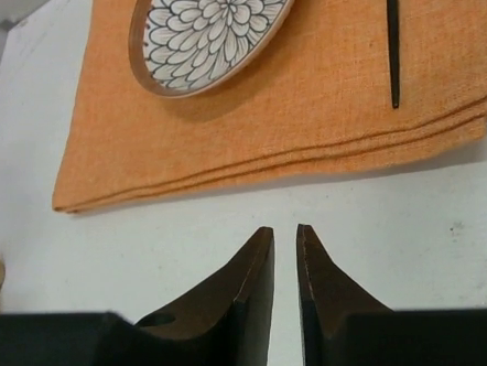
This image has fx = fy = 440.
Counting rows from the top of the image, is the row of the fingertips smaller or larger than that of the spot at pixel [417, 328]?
smaller
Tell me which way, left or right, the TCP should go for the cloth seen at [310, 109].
right
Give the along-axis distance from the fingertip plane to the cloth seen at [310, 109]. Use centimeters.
14.8
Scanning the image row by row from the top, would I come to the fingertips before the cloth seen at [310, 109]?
no
